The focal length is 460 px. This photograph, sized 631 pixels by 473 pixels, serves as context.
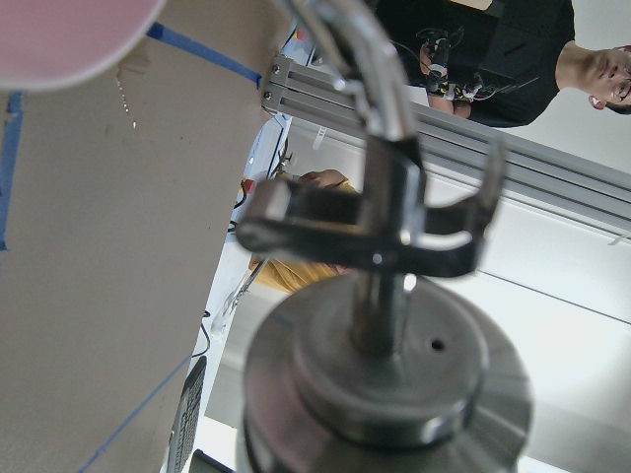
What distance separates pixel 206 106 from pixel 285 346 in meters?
0.327

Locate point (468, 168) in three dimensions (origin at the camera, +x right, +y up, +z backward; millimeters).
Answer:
(181, 78, -542)

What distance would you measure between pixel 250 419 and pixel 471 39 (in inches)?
55.72

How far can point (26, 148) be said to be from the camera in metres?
0.227

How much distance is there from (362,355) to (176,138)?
0.996ft

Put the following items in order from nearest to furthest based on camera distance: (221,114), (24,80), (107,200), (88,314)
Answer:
(24,80), (107,200), (88,314), (221,114)

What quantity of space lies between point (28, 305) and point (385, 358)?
0.766ft

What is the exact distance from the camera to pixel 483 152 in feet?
1.754

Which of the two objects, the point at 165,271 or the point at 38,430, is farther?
the point at 165,271

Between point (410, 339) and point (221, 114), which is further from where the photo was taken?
point (221, 114)

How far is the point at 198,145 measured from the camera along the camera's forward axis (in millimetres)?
436

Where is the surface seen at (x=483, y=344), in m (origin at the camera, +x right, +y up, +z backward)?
(0.054, -0.035, -0.147)

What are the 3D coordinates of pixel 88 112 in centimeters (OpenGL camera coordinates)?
(-13.2, 7.1, -26.4)

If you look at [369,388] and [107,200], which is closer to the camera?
[369,388]

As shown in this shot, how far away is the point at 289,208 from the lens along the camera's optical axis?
0.465ft

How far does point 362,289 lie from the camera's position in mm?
131

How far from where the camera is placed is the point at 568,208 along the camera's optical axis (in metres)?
0.525

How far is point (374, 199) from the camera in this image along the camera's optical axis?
12.3 cm

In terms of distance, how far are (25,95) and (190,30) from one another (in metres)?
0.163

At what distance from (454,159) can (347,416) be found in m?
0.464

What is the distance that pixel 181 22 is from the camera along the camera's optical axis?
1.076 feet

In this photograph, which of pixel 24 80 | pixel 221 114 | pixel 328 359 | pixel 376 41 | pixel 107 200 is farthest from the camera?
pixel 221 114

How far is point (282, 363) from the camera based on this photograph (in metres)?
0.146
